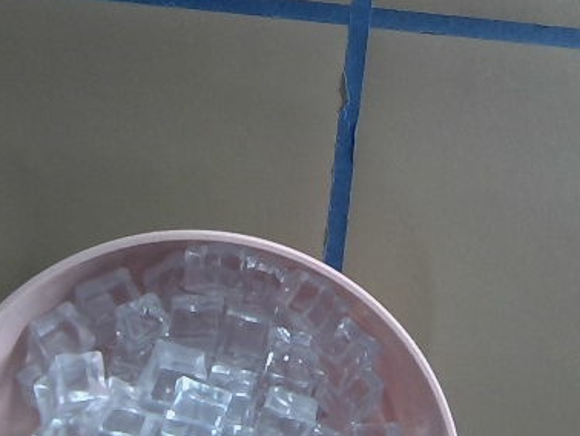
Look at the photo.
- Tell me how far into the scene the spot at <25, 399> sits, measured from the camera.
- Approximately 32.9 centimeters.
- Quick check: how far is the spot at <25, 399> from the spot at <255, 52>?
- Around 19.2 centimeters, point to point.
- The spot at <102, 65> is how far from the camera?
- 35.0 centimeters, roughly.
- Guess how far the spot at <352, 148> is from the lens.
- Its depth is about 35.3 centimeters.
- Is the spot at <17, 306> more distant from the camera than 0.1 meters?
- Yes
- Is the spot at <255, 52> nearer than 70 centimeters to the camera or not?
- Yes
